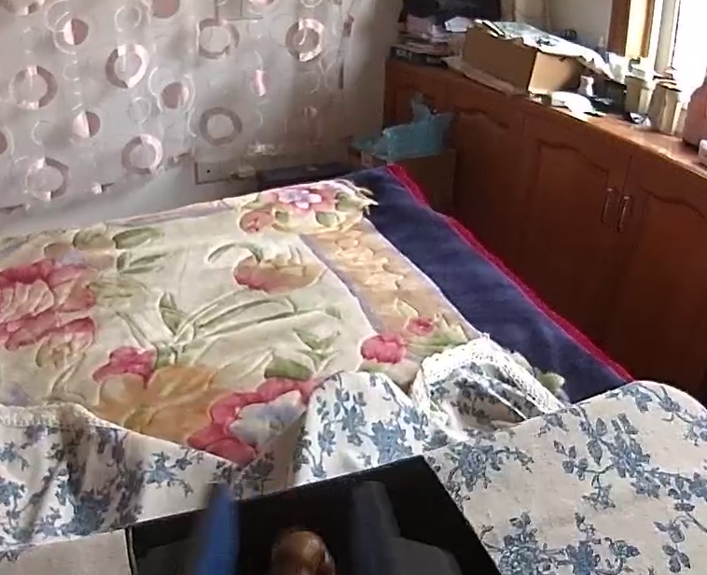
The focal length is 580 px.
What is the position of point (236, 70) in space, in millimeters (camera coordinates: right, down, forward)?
(-388, -763, 1872)

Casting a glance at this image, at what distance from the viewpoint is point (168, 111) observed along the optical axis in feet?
6.030

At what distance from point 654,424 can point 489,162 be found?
4.971 ft

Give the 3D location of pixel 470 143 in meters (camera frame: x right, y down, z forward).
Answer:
(0.387, -0.475, 1.821)

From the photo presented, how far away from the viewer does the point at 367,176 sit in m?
1.452

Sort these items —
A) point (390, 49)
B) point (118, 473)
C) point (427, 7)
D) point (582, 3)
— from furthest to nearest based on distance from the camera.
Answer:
point (390, 49) → point (427, 7) → point (582, 3) → point (118, 473)

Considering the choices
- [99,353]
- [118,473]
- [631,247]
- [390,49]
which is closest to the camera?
[118,473]

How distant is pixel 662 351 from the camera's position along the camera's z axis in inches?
51.36

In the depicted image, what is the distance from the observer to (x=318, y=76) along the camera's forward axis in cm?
199.7

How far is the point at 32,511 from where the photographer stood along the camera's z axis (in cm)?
52.2

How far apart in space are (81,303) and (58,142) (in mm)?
1052

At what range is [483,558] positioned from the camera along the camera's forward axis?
0.640 feet

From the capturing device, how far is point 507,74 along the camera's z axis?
1640 mm

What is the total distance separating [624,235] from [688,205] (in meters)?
0.219

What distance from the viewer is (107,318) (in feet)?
2.952

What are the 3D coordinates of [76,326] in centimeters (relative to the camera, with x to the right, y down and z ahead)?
(-45.7, 5.7, 87.3)

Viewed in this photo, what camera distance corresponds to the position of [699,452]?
0.326 meters

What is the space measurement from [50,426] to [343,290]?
55.1 cm

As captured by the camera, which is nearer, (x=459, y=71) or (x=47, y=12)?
(x=47, y=12)

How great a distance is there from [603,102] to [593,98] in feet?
0.101

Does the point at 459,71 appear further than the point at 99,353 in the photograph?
Yes

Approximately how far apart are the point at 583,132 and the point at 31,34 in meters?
1.652

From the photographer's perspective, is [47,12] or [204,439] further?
[47,12]
